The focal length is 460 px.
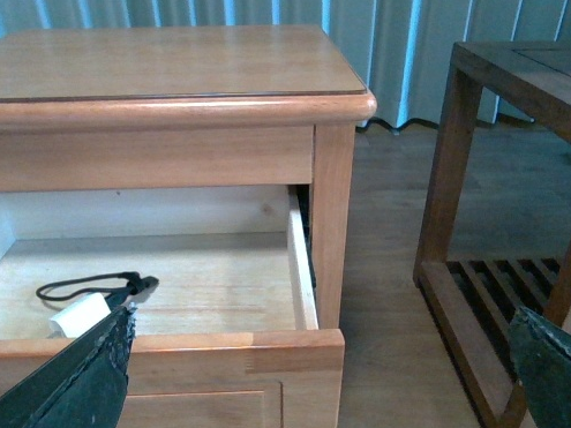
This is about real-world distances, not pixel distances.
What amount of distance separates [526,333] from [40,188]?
0.449 metres

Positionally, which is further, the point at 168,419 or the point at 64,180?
the point at 64,180

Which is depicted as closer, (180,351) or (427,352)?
(180,351)

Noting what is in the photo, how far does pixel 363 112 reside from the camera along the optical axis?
404 mm

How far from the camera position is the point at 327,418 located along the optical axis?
0.320 m

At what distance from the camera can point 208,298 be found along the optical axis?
0.468 meters

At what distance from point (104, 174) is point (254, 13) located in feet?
3.919

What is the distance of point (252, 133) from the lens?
0.418m

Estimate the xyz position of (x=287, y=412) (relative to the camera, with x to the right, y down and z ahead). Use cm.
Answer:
(0.1, 13.6, 31.4)

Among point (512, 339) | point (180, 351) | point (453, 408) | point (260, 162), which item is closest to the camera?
point (512, 339)

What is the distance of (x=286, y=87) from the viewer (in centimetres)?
41.4

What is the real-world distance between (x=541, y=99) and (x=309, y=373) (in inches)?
15.62

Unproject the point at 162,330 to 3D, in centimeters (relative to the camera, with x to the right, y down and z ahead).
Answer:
(-11.8, 11.1, 43.4)

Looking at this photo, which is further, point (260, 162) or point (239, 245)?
point (239, 245)

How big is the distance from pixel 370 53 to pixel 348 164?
121.8 cm

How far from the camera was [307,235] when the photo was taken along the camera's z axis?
1.603ft

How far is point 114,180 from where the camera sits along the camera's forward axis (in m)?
0.436

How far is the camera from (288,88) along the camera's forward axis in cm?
41.0

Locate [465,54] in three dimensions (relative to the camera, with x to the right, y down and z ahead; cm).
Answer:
(26.2, -23.2, 67.2)

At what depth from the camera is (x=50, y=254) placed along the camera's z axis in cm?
53.6

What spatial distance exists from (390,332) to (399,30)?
1.072 m

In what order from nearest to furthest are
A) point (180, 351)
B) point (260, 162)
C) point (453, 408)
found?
point (180, 351) → point (260, 162) → point (453, 408)

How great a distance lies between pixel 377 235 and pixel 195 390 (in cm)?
83.3
